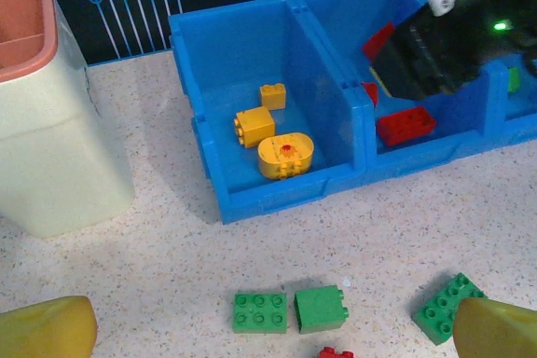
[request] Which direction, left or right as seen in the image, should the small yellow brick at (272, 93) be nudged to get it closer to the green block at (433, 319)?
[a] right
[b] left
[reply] a
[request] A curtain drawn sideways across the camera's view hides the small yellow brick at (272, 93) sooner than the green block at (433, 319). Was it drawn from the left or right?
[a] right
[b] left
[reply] b
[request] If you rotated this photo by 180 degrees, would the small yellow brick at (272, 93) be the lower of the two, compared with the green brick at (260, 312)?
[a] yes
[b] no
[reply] a
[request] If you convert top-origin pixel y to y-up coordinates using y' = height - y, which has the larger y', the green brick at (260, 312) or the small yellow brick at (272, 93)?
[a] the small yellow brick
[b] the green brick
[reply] a
